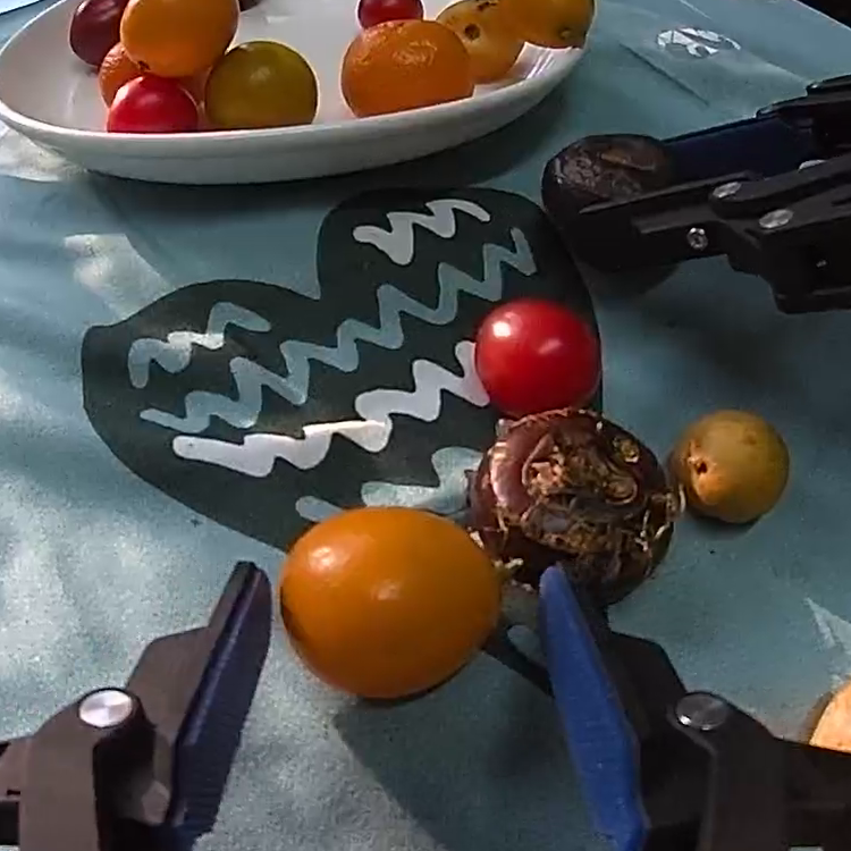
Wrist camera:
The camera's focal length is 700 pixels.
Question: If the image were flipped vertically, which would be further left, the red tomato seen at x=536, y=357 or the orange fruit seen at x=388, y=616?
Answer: the orange fruit

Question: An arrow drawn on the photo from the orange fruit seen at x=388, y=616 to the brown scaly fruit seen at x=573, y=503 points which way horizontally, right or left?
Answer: right

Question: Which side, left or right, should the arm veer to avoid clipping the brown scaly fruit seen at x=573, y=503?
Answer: left

